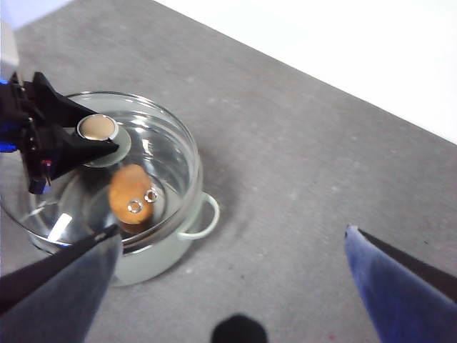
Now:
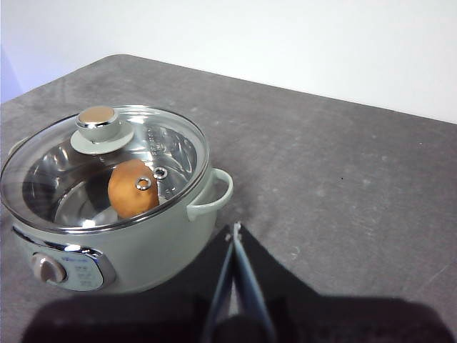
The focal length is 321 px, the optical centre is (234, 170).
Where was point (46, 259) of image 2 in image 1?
hidden
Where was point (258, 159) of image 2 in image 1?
[245, 152]
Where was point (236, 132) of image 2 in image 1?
[228, 116]
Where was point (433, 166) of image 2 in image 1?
[396, 179]
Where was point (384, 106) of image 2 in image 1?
[373, 101]
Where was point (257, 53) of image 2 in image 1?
[261, 21]
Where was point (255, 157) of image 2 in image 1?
[243, 149]
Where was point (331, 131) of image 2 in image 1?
[317, 127]
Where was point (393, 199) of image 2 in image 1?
[352, 209]
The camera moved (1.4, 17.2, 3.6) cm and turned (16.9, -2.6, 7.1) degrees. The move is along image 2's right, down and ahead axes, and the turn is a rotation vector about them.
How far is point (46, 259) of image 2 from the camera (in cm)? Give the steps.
In image 1: hidden, so can't triangulate
Depth by eye ≈ 32.5 cm
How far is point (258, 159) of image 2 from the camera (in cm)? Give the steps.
In image 1: (245, 152)
Lens distortion: small
Without the rotation = (245, 152) rotated by (-16.9, 2.6, -7.1) degrees = (264, 246)
Disparity in y = 246 - 159 = 87 px
Pixels from centre = 246 - 170 = 76 px
Depth = (focal length · move down - pixels from centre · move ahead) / disparity = (321 · 17.2 - 76 · 3.6) / 87 = (5521.2 - 273.6) / 87 = 5247.6 / 87 = 60.3 cm
